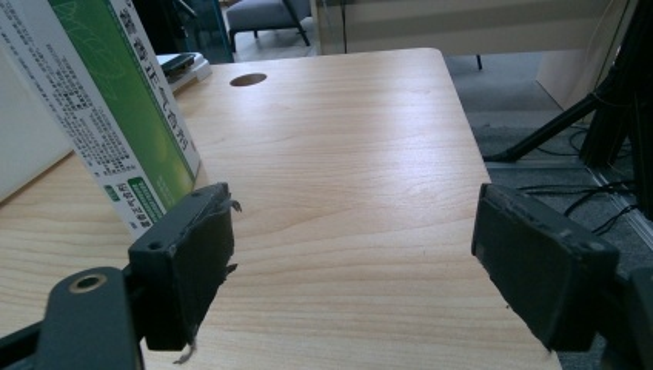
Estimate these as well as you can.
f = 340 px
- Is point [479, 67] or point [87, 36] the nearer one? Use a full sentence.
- In the comparison between point [479, 67] and point [87, 36], the closer to the camera is point [87, 36].
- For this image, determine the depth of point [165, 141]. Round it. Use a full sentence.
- From the look of it, point [165, 141] is 21cm from the camera.
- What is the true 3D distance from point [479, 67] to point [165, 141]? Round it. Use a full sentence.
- In the real scene, point [479, 67] and point [165, 141] are separated by 217cm, point to point.
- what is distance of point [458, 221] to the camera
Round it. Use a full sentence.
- Point [458, 221] lies at roughly 19cm from the camera.
